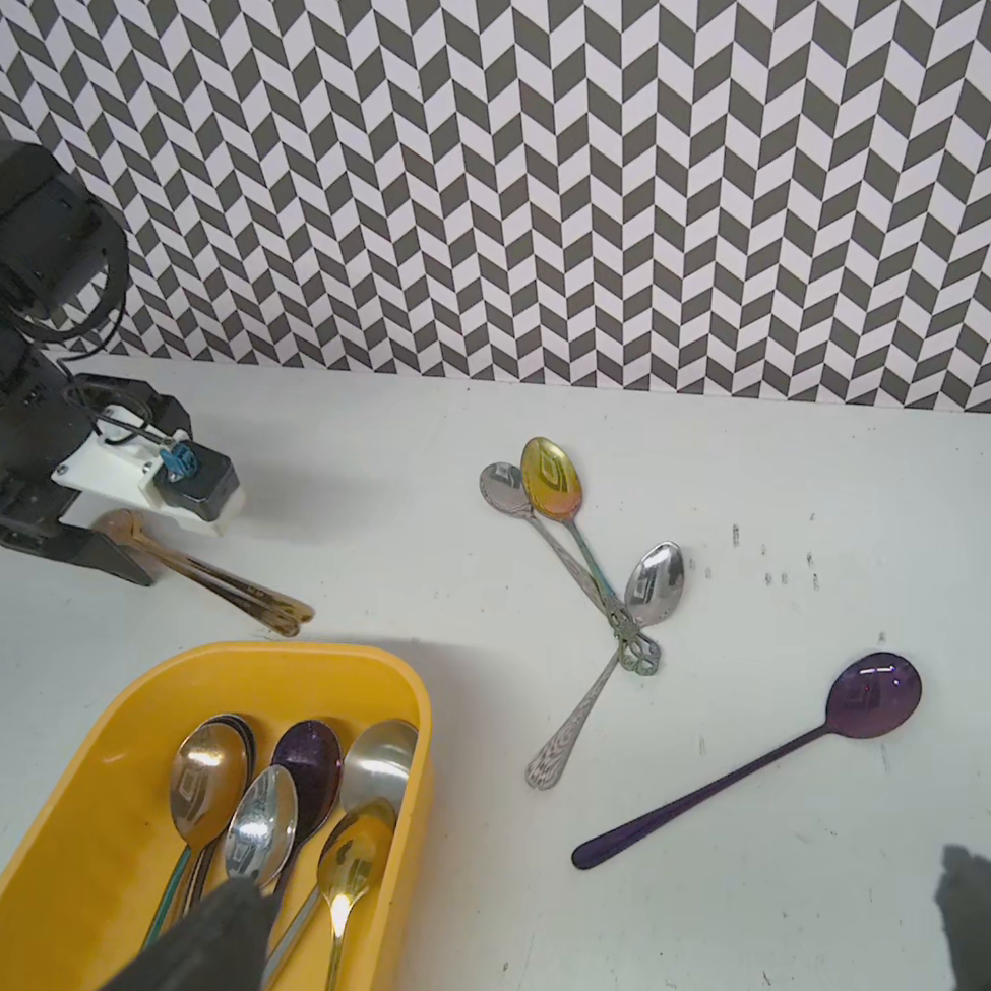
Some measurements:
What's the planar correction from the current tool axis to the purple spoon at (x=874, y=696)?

right by 0.176 metres, down by 0.175 metres

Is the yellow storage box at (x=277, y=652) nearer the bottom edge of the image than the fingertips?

no

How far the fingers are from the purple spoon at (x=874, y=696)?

0.342 metres

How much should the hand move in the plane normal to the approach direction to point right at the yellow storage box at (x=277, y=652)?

left by 0.146 metres, down by 0.137 metres

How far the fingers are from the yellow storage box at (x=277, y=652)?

0.297 metres

